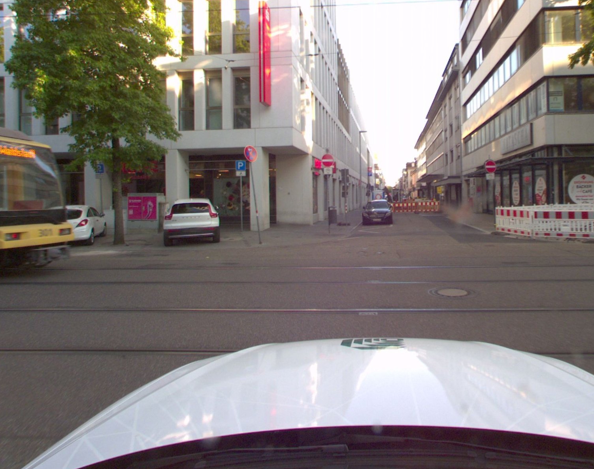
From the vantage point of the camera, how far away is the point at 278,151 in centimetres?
1948

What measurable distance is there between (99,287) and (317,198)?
1782cm

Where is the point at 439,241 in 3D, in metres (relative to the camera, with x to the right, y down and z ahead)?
(4.83, 0.27, 12.40)

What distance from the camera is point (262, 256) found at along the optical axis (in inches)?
438

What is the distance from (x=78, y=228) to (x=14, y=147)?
6.66ft

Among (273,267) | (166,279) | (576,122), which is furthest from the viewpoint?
(576,122)

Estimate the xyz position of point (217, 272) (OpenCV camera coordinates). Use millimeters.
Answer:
(-1557, 766, 8602)

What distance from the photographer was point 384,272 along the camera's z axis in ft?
25.0

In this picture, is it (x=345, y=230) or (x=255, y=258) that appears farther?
(x=345, y=230)

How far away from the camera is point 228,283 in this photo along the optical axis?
301 inches

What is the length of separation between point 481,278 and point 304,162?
15169 millimetres

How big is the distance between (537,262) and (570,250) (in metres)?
2.58

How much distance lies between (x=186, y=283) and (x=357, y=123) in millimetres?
45912

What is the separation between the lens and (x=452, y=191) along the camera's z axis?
41041 millimetres

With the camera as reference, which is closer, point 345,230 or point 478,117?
point 345,230

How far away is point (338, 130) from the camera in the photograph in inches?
1281

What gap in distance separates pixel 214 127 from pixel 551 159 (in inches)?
599

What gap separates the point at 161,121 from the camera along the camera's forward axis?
1637cm

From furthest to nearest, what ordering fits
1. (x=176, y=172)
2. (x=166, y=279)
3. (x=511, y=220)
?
(x=176, y=172) → (x=511, y=220) → (x=166, y=279)

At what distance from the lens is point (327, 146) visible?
88.4 ft

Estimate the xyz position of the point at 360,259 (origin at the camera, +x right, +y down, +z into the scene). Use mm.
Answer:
(1614, 619, 9469)

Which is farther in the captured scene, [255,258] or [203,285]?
[255,258]

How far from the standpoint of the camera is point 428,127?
6340 cm
